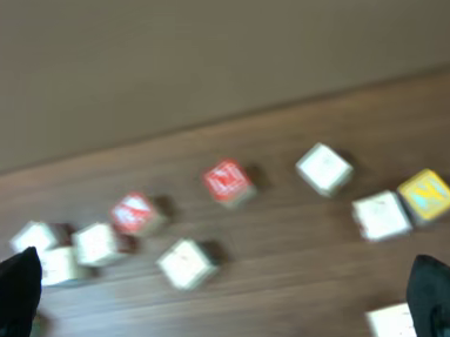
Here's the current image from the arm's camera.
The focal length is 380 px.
[request] How far ahead of your fingertips is the pale wooden cube at (187, 267), counting only the way the gripper faces in centimetres?
[reply] Approximately 17.1 centimeters.
[request] Lateral shift needed to align the end effector with the pale wooden cube at (187, 267) in centimetres?
[reply] 3.2 centimeters left, more or less.
